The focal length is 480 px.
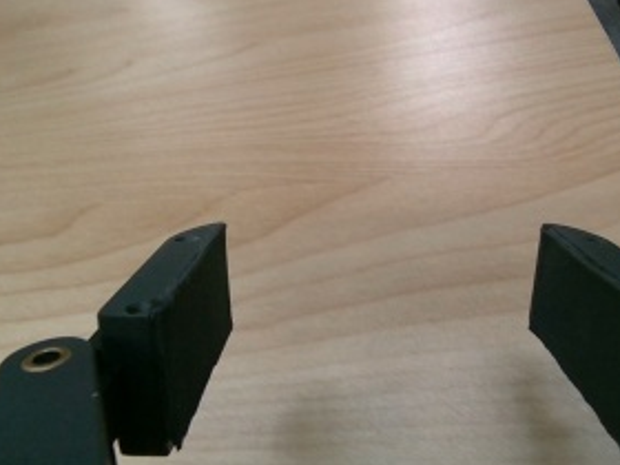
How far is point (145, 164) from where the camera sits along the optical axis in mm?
195

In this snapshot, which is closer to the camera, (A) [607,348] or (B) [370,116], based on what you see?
(A) [607,348]

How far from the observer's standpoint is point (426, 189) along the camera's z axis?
0.157 m

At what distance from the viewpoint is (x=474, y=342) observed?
12.3cm

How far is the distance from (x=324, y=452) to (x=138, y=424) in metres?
0.056

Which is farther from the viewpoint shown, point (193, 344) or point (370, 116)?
point (370, 116)

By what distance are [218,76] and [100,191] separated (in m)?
0.075

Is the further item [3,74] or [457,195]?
[3,74]

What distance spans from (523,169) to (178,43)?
18.4 cm

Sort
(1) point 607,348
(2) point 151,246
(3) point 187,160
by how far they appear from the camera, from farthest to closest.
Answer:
(3) point 187,160, (2) point 151,246, (1) point 607,348

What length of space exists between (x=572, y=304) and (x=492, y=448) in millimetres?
45

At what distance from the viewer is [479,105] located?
0.175m

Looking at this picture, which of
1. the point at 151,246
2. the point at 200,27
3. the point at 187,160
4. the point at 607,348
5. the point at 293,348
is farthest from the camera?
the point at 200,27

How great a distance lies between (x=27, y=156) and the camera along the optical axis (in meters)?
0.216

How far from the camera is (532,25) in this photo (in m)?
0.197

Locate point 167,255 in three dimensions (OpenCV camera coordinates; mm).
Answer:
(-25, 4, 88)

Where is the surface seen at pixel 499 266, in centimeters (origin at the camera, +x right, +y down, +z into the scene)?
(5.4, 1.0, 13.4)

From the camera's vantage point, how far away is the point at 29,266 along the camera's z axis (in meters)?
0.175

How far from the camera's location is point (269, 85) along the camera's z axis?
211mm

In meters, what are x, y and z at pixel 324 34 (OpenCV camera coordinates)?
(0.007, -0.094, 0.226)

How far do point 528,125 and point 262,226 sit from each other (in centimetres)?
9.9

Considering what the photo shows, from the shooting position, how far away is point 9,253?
0.181m
